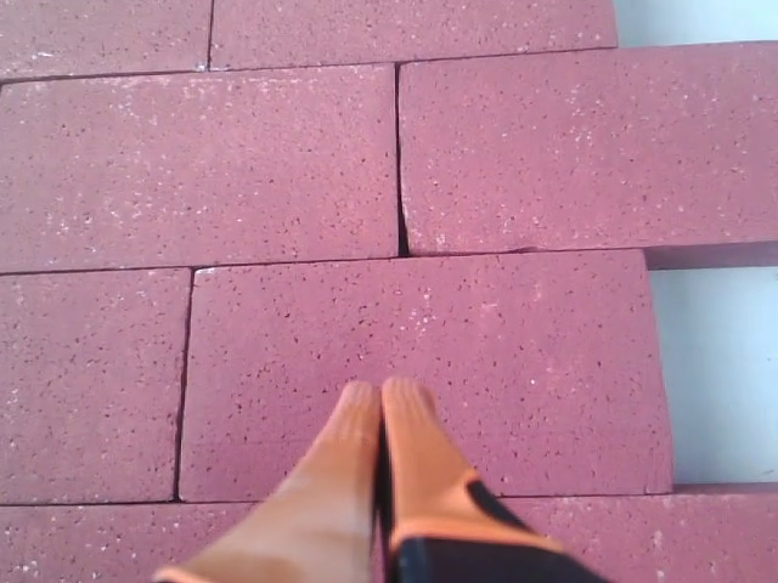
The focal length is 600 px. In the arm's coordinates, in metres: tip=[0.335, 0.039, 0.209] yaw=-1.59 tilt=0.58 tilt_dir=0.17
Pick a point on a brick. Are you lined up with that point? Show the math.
Brick: pixel (533, 346)
Going straight down, the gripper lands at: (422, 407)
Error right in the image ≈ 0.054 m
Error up in the image ≈ 0.031 m
Image right, in the arm's axes = (cos(yaw), sin(yaw)) = (cos(-1.59), sin(-1.59)) = (-0.019, -1.000)
Image up, in the arm's axes = (-sin(yaw), cos(yaw)) = (1.000, -0.019)
Move = error right × image right + error up × image up = 0.054 × (-0.019, -1.000) + 0.031 × (1.000, -0.019) = (0.030, -0.055) m
Target = tip + move = (0.335, 0.039) + (0.030, -0.055) = (0.365, -0.016) m
Length of the move = √(0.030² + (-0.055)²) = 0.063 m
Lined up (within 0.02 m)? 0.063 ≥ 0.02, so no
